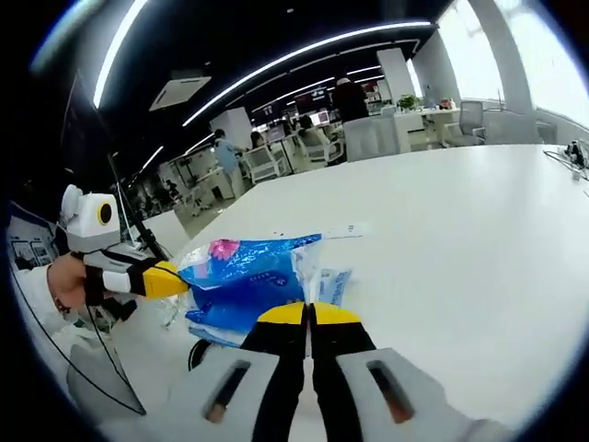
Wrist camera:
Q1. Depth estimate for the power strip seen at <354, 228>, please. In m, please. Roughly is fine. Number only.
A1. 0.5

Q2. Say whether the wipes pack seen at <331, 285> sits closer to the lens than the bag seen at <244, 276> does.
A2. No

Q3. the camera and the spot at pixel <337, 133> less than 2 meters apart?
A3. No

Q4. what depth is the spot at pixel <174, 160> at
In m, please. Roughly is fine. Number only.
A4. 4.5

Q5. Estimate the distance that separates the spot at pixel <166, 177> and the wipes pack seen at <331, 285>. In m, please. Roughly is fine. Number only.
A5. 5.8

Q6. Work out how far the bag seen at <244, 276> is from the power strip seen at <354, 228>. In m, please. Roughly is fine. Number only.
A6. 0.4

